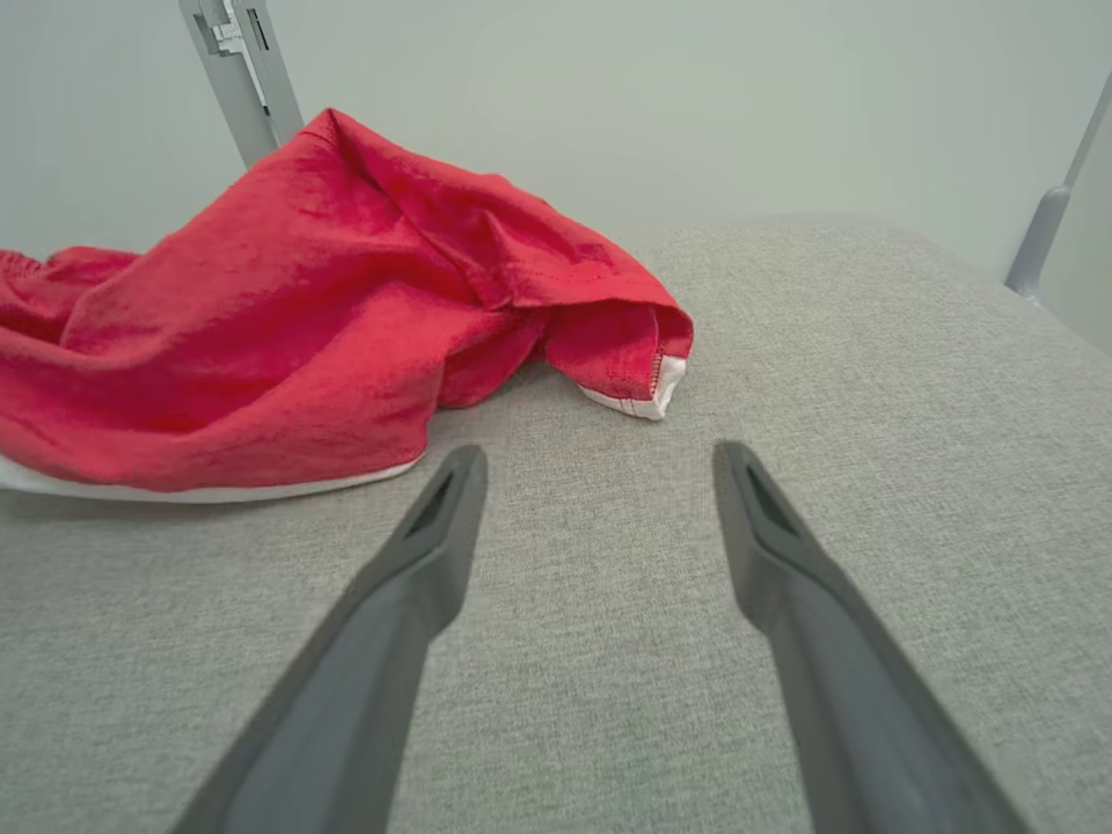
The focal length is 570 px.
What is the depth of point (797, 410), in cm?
25.0
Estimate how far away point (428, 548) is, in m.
0.086
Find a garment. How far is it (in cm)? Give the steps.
Position in the image: (231, 366)
Opposite edges: (234, 185), (300, 492)
Size in the image = √((300 - 234)² + (492 - 185)²) = 314 px
Real size ≈ 11.5 cm
Distance from the camera = focal length × real size / size in the image = 570 × 11.5 / 314 = 20.9 cm
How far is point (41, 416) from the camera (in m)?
0.196
